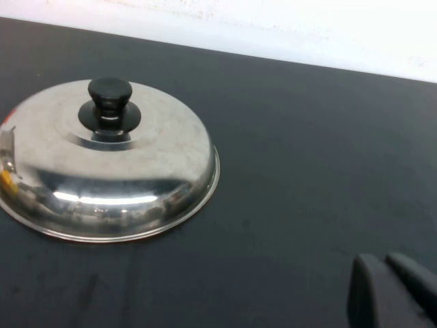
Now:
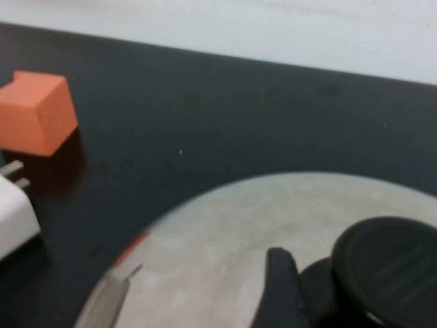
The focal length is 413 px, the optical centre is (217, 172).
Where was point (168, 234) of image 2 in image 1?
[34, 99]
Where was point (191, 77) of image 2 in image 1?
[37, 38]
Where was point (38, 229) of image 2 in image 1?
out of view
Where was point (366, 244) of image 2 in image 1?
[99, 82]
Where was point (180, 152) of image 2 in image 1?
[38, 74]
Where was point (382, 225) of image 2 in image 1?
[105, 78]
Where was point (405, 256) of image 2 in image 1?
[109, 84]
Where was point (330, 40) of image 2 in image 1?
[122, 18]
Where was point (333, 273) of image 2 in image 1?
[88, 89]
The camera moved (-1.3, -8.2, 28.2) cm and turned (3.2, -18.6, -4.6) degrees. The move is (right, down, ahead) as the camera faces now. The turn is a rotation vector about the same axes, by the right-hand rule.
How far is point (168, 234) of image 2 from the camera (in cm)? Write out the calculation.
In image 1: (34, 99)
Lens distortion: small
With the camera's turn undone = (34, 99) rotated by (-3.2, 18.6, 4.6) degrees = (184, 120)
Parallax in y = 120 − 234 = -114 px
Pixels from centre = 120 − 172 = -52 px
Depth = (focal length × move down − pixels from centre × move ahead) ÷ parallax = (413 × (-8.2) − (-52) × 28.2) ÷ (-114) = (-3386.6 − (-1466.4)) ÷ (-114) = -1920.2 ÷ (-114) = 16.8 cm
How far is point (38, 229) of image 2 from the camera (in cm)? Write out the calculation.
In image 1: out of view, so can't triangulate
Depth ≈ 18.9 cm
